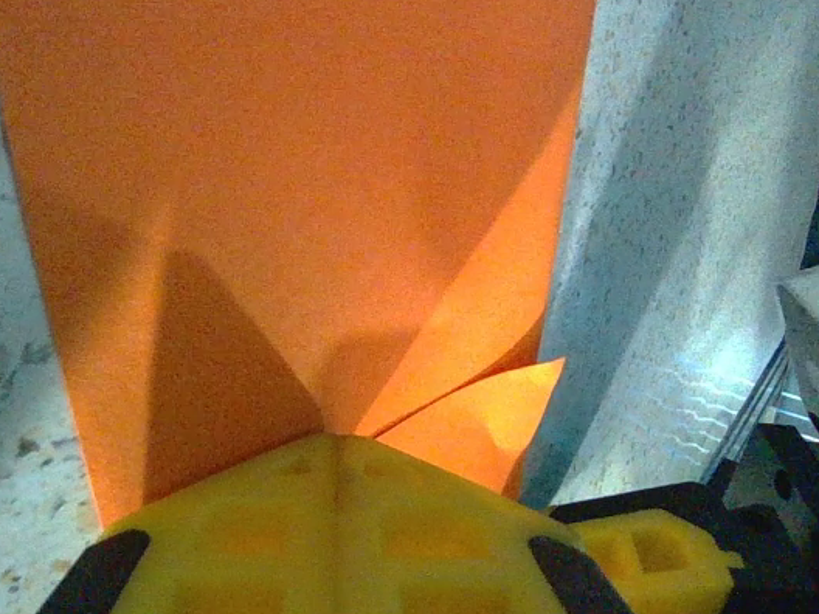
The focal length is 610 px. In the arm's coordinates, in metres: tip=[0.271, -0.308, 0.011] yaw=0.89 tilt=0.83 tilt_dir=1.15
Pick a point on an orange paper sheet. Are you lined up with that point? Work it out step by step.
Orange paper sheet: at (290, 95)
Going straight down, the gripper lands at: (327, 465)
Error right in the image ≈ -0.008 m
Error up in the image ≈ 0.056 m
Image right, in the arm's axes = (cos(yaw), sin(yaw)) = (cos(0.89), sin(0.89)) = (0.629, 0.777)
Image up, in the arm's axes = (-sin(yaw), cos(yaw)) = (-0.777, 0.629)
Move = error right × image right + error up × image up = -0.008 × (0.629, 0.777) + 0.056 × (-0.777, 0.629) = (-0.049, 0.029) m
Goal = tip + move = (0.271, -0.308) + (-0.049, 0.029) = (0.222, -0.279) m
Length of the move = √((-0.049)² + 0.029²) = 0.057 m
Lined up (within 0.02 m)? 0.057 ≥ 0.02, so no
